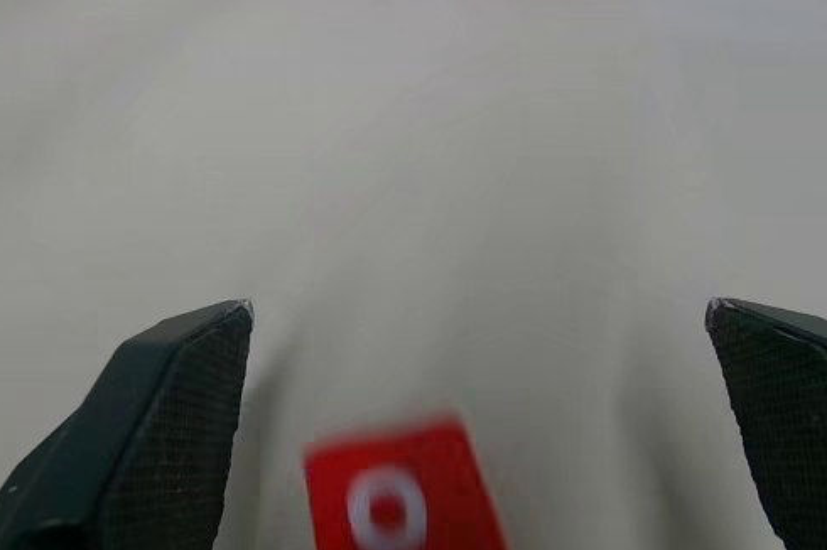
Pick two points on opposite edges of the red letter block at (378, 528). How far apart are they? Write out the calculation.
Real span ≈ 2.7 cm
Opposite edges: (316, 543), (490, 502)
Span in pixels = √((490 − 316)² + (543 − 502)²) = 179 px
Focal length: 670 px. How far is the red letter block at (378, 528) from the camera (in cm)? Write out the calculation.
Distance from the camera = focal length × real span / span in pixels = 670 × 2.7 / 179 = 10.1 cm
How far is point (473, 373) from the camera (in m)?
0.128
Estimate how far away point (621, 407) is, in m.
0.121
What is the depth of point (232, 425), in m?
0.093
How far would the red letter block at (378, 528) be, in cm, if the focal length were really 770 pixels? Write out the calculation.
Distance from the camera = focal length × real span / span in pixels = 770 × 2.7 / 179 = 11.6 cm
